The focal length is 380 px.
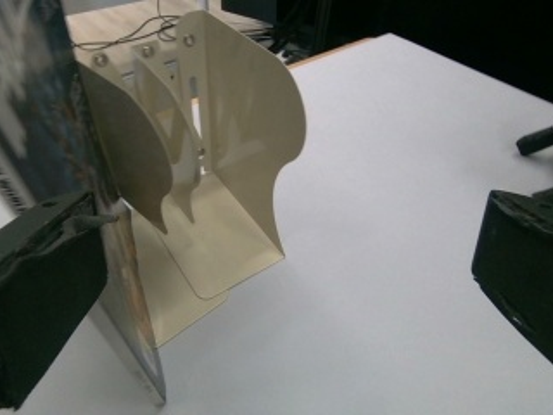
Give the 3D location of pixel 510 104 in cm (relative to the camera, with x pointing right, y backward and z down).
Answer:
(34.0, -55.1, -15.0)

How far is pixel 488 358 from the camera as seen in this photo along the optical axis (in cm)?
29.0

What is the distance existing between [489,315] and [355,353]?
12.3 centimetres

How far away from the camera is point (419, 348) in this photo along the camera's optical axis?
29.1cm

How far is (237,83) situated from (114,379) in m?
0.236

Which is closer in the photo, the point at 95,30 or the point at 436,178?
the point at 436,178

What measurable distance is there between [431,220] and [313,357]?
19.2 cm

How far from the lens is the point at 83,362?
269 millimetres

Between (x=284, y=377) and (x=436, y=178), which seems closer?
(x=284, y=377)

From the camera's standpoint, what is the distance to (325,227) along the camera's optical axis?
36.9 cm

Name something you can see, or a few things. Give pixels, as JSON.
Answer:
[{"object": "book", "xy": [64, 173]}]

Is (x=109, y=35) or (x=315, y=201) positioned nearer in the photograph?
(x=315, y=201)

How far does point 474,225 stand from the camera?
38.2 centimetres

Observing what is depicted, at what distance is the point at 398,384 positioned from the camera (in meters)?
0.272

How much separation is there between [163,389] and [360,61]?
55.7 centimetres

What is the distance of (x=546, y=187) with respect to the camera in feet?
1.416

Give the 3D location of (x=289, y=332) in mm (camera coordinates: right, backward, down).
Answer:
(10, -294, 98)

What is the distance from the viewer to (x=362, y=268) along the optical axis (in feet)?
1.109
